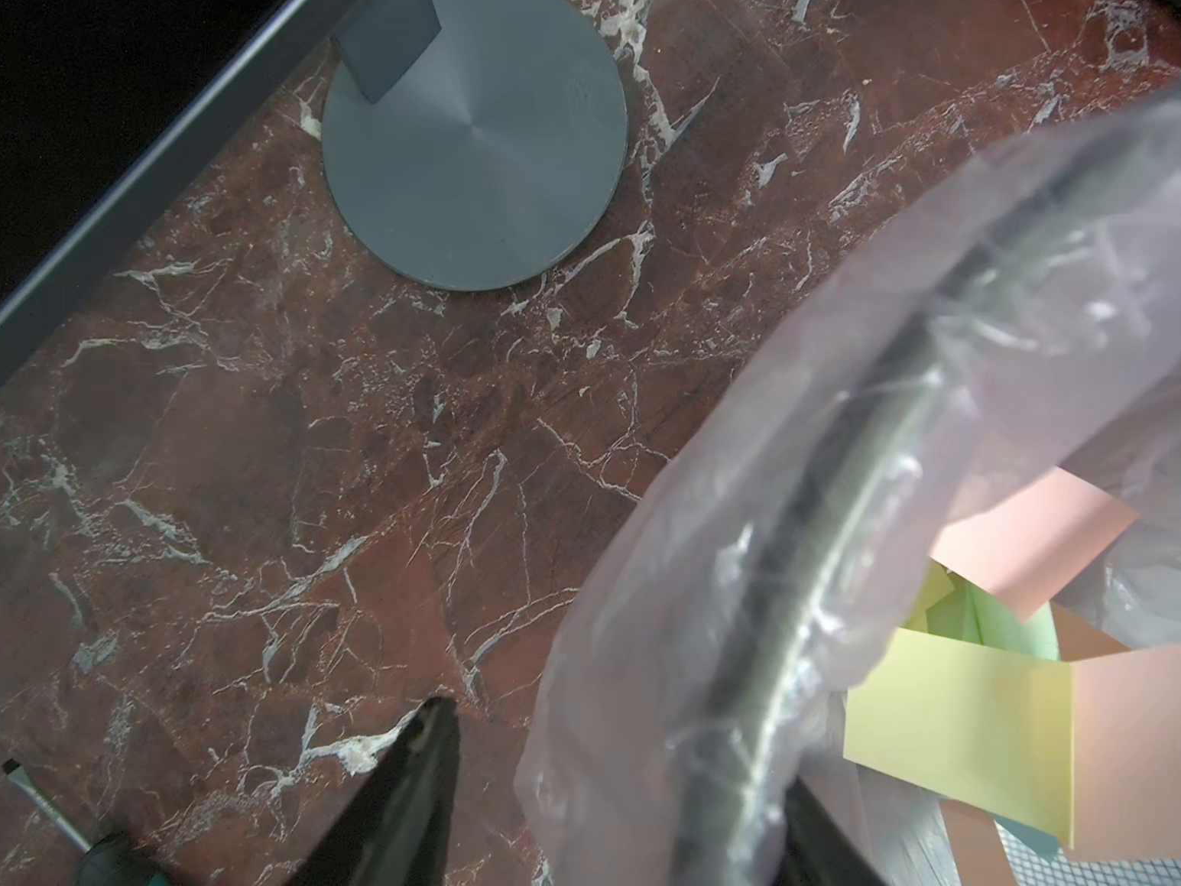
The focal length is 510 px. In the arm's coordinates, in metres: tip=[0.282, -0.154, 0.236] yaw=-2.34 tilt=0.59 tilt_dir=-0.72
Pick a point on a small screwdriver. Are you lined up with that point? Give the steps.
Small screwdriver: at (45, 803)
Spot straight below the gripper: (592, 555)
Gap right in the picture ≈ -0.341 m
Gap up in the picture ≈ -0.142 m
Picture right, in the arm's axes = (cos(yaw), sin(yaw)) = (cos(-2.34), sin(-2.34)) = (-0.696, -0.718)
Picture up, in the arm's axes = (-sin(yaw), cos(yaw)) = (0.718, -0.696)
Move = gap right · picture right + gap up · picture up = -0.341 · (-0.696, -0.718) + (-0.142) · (0.718, -0.696) = (0.135, 0.344) m
Target = tip + move = (0.282, -0.154) + (0.135, 0.344) = (0.417, 0.190) m
Distance to move = √(0.135² + 0.344²) = 0.370 m
Lined up (within 0.02 m)? 0.370 ≥ 0.02, so no
